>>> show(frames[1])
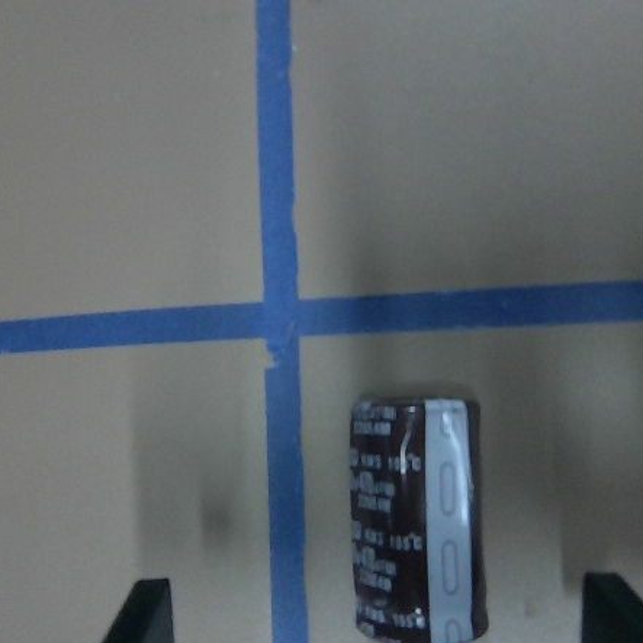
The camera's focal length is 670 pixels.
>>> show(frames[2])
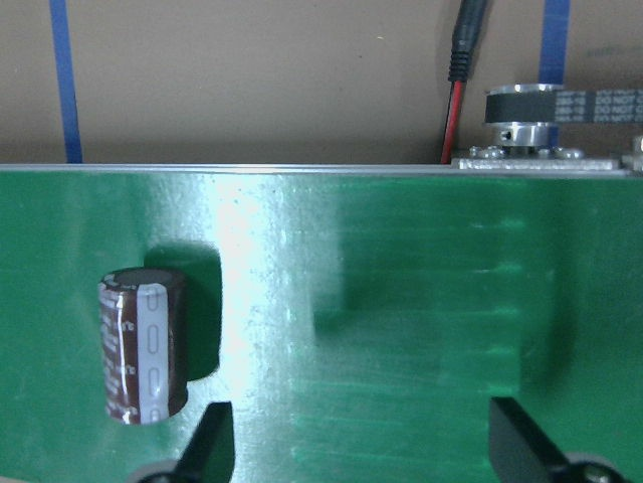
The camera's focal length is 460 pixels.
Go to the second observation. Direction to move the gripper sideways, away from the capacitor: right.
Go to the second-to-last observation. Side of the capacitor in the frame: right.
